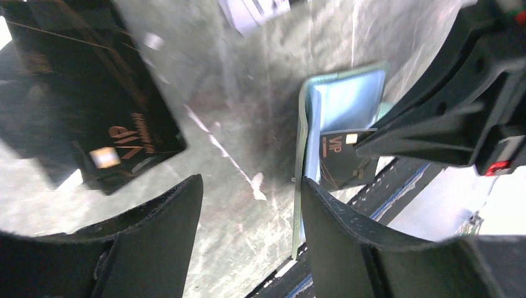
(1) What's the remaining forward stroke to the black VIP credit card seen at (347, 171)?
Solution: 5.9 cm
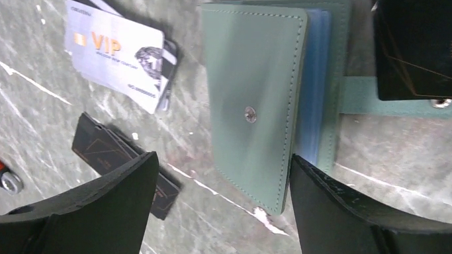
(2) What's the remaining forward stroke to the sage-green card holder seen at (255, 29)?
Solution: 3.6 cm
